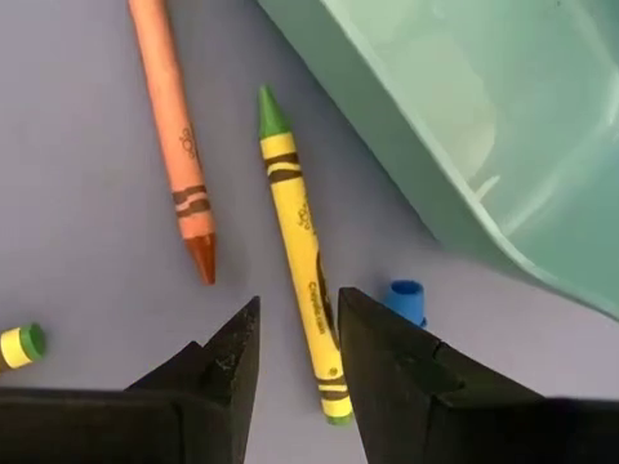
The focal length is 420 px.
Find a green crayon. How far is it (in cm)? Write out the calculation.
Position in the image: (299, 255)
Edges: (264, 86), (343, 422)
Size in the image = √((343 − 264)² + (422 − 86)²) = 345 px
Physical size ≈ 9.3 cm
Distance from the camera = focal length × physical size ÷ size in the image = 420 × 9.3 ÷ 345 = 11.3 cm
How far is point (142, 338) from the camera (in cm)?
10.7
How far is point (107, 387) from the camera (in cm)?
10.6
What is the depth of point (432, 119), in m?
0.119
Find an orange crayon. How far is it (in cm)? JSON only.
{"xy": [174, 139], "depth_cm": 10.0}
